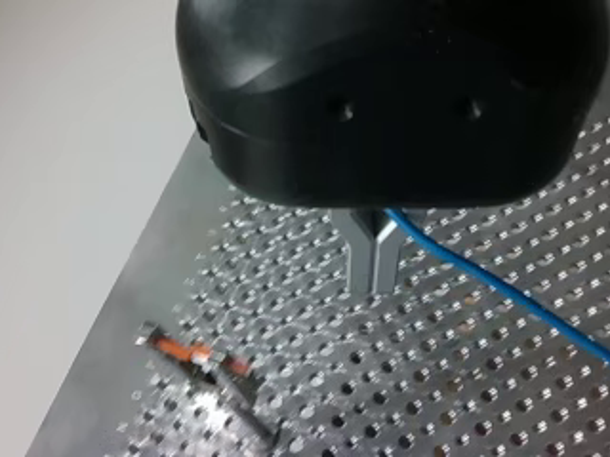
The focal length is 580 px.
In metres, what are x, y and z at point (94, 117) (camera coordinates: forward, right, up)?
(0.509, -0.181, 0.096)

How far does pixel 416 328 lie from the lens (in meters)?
0.363

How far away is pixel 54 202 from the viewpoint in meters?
0.465

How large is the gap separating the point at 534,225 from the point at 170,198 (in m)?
0.258

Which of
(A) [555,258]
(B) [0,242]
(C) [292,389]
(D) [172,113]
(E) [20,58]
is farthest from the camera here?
(E) [20,58]

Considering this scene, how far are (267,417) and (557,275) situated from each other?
0.674 feet

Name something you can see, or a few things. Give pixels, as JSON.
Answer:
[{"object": "blue cable", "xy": [534, 305]}]

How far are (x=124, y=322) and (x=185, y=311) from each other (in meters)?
0.040

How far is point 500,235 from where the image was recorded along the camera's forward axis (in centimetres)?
38.7

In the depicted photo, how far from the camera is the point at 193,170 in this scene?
1.444 feet

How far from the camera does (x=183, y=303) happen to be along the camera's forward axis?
386 millimetres

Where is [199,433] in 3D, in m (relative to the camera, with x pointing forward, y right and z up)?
(0.342, -0.062, -0.121)

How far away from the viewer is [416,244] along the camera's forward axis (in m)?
0.391

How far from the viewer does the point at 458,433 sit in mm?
326

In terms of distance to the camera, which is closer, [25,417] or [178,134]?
[25,417]

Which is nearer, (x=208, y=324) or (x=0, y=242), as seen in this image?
(x=208, y=324)

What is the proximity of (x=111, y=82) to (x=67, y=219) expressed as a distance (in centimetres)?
14.5

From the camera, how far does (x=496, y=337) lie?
13.98 inches
